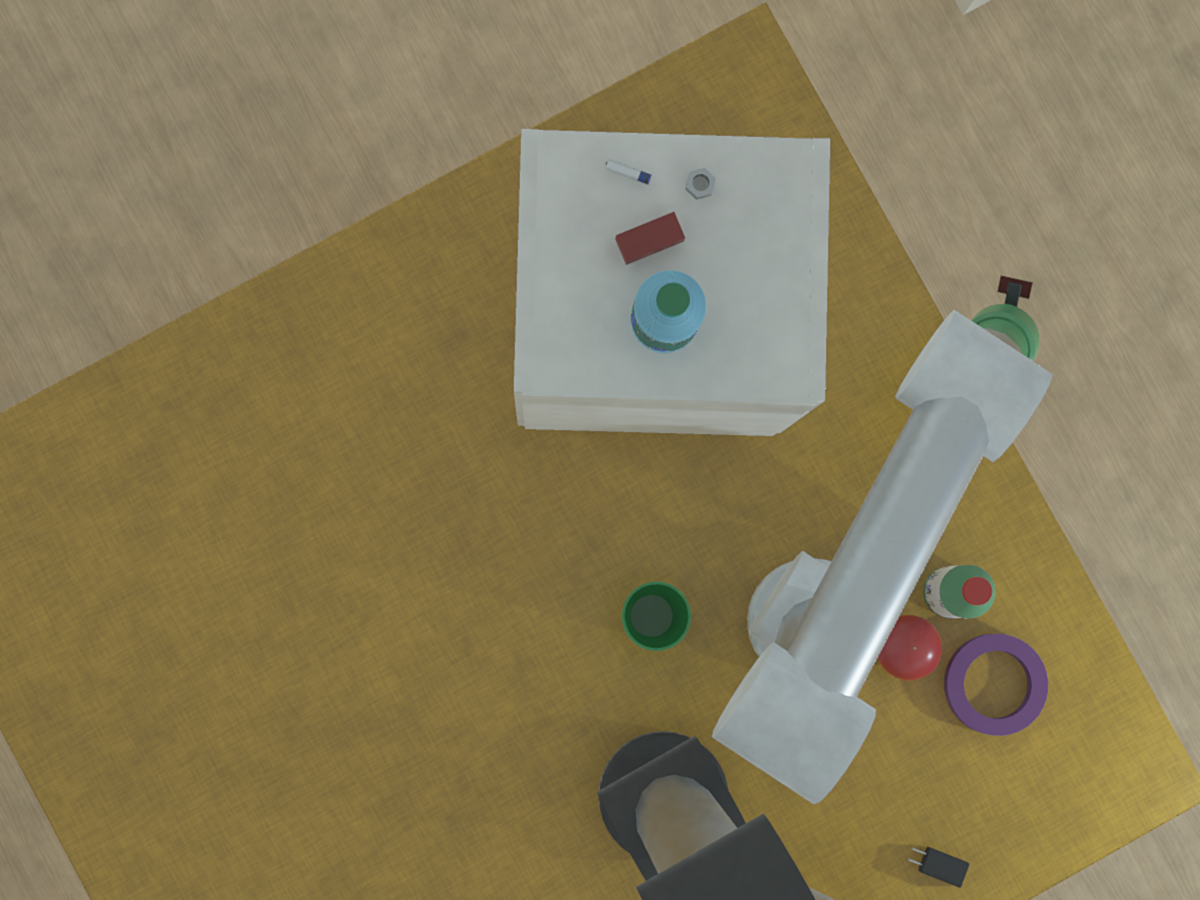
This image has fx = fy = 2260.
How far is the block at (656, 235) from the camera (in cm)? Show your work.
Actual size ~ 6.1 cm
Opposite edges: (620, 250), (680, 226)
Size in pixels = sqrt((680 - 620)**2 + (250 - 226)**2) = 65 px
Depth = focal length * actual size / size in pixels = 2260 * 6.1 / 65 = 212.1 cm
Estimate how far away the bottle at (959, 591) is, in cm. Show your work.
Actual size ~ 5.5 cm
Opposite edges: (959, 565), (959, 617)
Size in pixels = 617 - 565 = 52 px
Depth = focal length * actual size / size in pixels = 2260 * 5.5 / 52 = 239.0 cm
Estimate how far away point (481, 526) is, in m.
2.534
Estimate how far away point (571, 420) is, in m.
2.411
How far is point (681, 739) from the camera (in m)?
2.489
